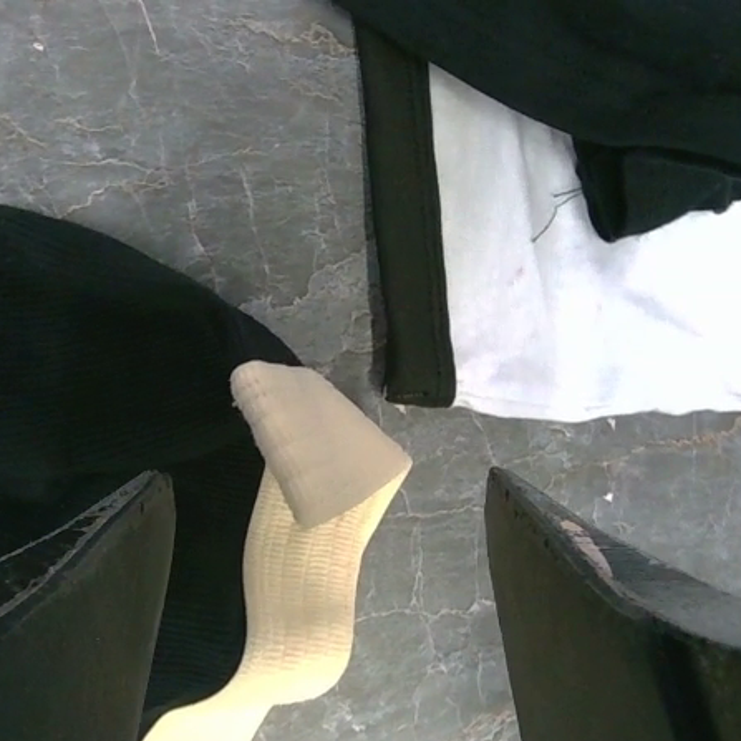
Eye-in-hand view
How far to go forward till I'm level with the black cloth near [668, 82]? Answer in centimetres. 7.8
gripper to the black cloth near [668, 82]: go left or go right? right
